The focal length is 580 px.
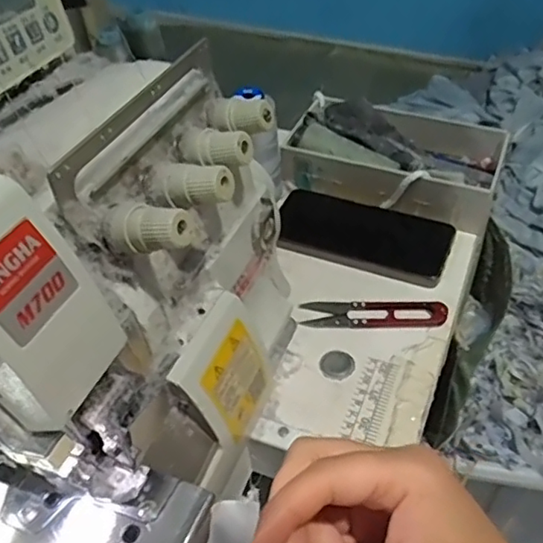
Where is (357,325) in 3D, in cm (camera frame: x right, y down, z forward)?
(7.0, 4.4, 46.7)

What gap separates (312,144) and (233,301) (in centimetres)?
27.6

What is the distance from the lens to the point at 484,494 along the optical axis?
3.110 ft

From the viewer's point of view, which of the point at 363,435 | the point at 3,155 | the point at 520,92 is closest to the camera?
the point at 3,155

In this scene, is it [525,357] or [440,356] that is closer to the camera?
[440,356]

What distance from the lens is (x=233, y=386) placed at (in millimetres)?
349

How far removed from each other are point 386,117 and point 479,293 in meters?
0.226

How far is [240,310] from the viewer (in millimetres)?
357

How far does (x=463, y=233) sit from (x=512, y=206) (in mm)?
1420

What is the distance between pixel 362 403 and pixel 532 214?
5.193ft

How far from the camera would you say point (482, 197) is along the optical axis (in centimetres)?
52.2

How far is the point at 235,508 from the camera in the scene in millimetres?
207

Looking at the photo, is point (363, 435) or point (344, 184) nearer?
point (363, 435)

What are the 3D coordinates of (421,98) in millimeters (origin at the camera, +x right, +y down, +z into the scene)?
(597, -688, 2292)

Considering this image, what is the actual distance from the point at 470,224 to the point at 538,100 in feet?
6.092

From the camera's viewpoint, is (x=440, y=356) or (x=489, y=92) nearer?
(x=440, y=356)

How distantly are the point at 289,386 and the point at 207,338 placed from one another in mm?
118

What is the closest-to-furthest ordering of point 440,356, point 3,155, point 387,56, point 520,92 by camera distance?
point 3,155 < point 440,356 < point 520,92 < point 387,56

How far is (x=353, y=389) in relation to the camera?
0.427 metres

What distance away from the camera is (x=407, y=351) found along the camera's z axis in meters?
0.447

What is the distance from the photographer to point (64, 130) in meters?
0.296

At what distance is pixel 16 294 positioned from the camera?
0.204 m

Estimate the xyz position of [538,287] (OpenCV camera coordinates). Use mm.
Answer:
(549, 33, 1156)
